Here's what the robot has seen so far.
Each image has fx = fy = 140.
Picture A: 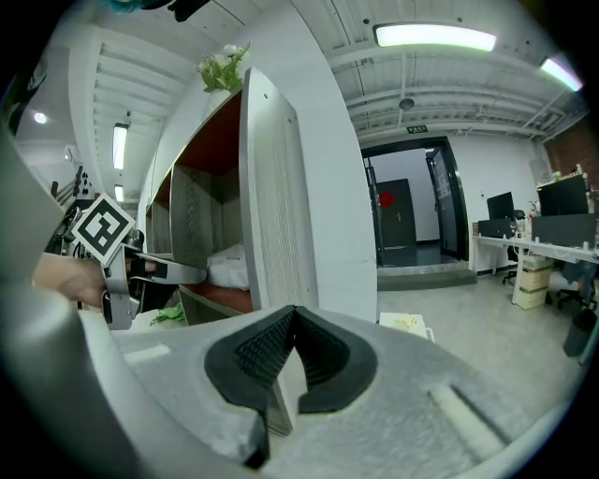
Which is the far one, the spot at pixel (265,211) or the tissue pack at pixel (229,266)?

The tissue pack at pixel (229,266).

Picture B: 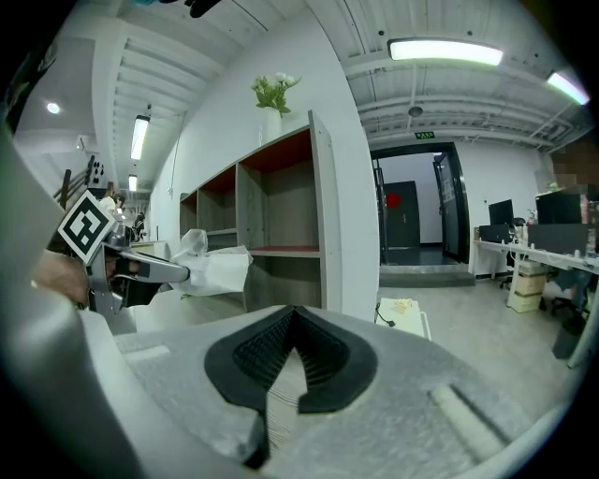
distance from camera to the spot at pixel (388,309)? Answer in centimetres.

70.2 centimetres.

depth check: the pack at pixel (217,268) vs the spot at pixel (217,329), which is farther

The pack at pixel (217,268).

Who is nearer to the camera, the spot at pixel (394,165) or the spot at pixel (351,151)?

The spot at pixel (351,151).

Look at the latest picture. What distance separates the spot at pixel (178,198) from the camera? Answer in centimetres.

112.9 centimetres.

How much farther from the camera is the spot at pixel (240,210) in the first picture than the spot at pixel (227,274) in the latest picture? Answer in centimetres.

12.4 centimetres.

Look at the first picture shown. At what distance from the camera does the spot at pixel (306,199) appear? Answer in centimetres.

21.9 centimetres.

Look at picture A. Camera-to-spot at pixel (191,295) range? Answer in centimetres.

19.9 centimetres.

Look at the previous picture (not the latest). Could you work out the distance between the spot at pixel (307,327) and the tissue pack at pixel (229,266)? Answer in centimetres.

16.2 centimetres.

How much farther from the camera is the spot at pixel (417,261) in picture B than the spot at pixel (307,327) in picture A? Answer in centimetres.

221.4 centimetres.

